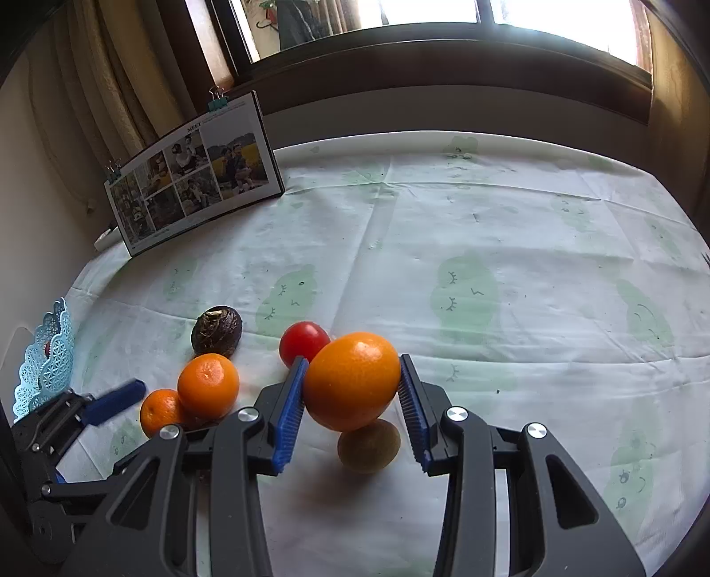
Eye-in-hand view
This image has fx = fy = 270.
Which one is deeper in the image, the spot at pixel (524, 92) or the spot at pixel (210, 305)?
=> the spot at pixel (524, 92)
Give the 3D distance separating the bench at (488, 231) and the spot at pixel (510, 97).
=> 0.491 meters
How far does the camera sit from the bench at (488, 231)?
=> 0.194 meters
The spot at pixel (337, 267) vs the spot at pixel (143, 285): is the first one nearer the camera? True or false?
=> true
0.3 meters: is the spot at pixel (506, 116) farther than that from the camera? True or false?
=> true
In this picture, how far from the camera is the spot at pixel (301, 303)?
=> 0.189 meters
